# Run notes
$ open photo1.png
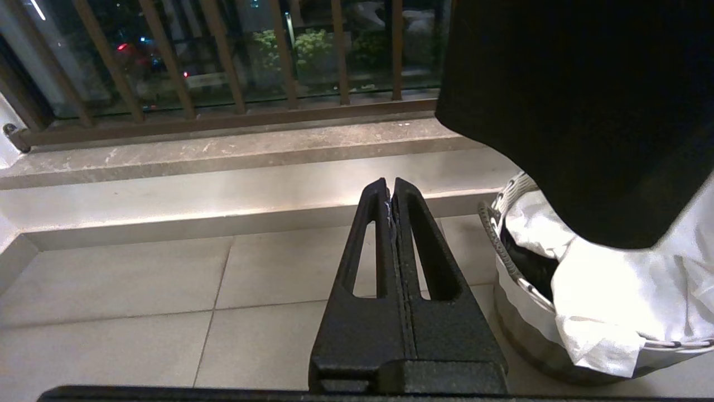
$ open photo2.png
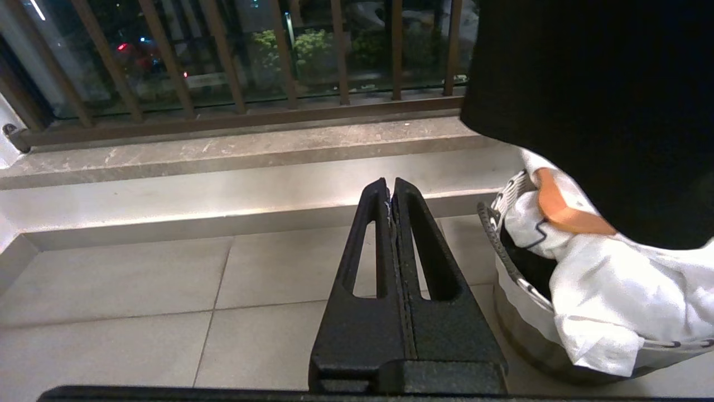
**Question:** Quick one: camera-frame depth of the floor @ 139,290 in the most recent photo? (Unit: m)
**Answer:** The camera is 0.928 m from the floor @ 139,290 in the most recent photo.

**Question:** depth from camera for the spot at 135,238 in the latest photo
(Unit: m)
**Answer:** About 1.018 m from the camera.

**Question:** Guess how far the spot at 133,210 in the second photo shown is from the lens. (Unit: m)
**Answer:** Approximately 0.969 m.

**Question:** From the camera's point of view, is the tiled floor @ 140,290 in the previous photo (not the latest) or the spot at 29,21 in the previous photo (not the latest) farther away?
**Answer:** My answer is the tiled floor @ 140,290 in the previous photo (not the latest).

